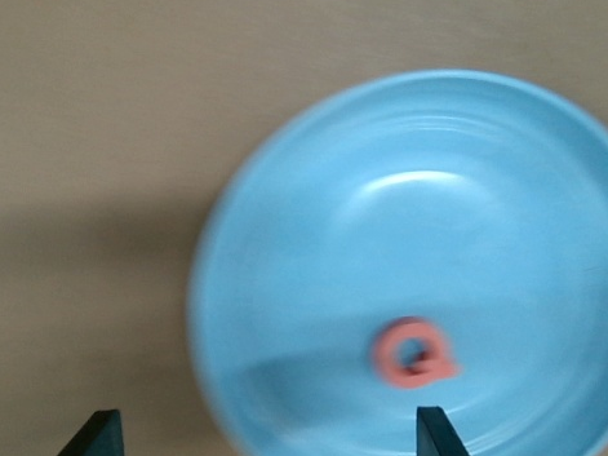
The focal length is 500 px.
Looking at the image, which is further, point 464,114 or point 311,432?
point 311,432

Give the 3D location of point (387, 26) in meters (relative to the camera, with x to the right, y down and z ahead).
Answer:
(0.035, -0.084, 0.208)

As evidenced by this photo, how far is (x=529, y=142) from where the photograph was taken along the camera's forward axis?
20.8 centimetres

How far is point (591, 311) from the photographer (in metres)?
0.22

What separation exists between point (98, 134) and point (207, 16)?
0.07m

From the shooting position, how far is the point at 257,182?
0.20 m

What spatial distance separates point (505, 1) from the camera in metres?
0.21

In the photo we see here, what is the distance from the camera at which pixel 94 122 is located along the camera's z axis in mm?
207

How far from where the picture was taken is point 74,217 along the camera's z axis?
0.700 feet

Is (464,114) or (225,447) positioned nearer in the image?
(464,114)

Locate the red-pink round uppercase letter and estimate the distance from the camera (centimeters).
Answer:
(415, 354), 22.9 centimeters

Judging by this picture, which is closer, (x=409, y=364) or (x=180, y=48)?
(x=180, y=48)

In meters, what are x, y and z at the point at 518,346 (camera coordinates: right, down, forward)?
(0.099, 0.055, 0.230)

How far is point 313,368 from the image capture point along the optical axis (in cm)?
22.6

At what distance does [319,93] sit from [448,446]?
0.475 ft

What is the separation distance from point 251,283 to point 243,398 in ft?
0.17

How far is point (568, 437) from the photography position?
0.22 m

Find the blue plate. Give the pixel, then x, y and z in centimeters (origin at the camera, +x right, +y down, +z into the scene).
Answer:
(467, 221), at (7.2, -0.3, 22.0)

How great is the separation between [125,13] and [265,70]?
0.06 meters
